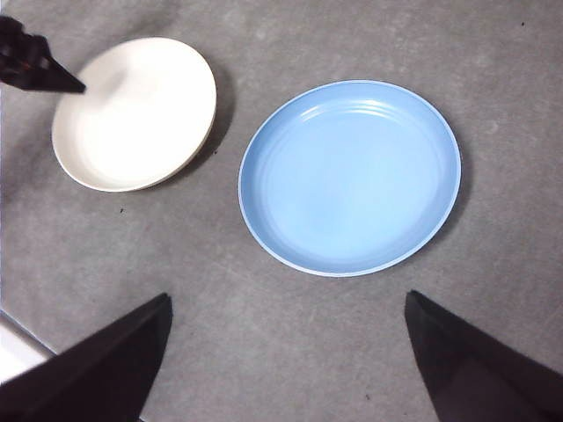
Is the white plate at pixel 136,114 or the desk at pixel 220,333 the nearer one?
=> The desk is closer to the camera.
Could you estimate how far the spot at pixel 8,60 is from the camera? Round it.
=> 0.39m or so.
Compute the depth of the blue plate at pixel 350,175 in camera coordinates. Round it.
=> Around 0.38m.
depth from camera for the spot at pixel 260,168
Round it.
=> Close to 0.40m.
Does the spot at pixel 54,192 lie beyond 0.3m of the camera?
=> yes
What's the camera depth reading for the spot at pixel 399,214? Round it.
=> The depth is 0.35m.
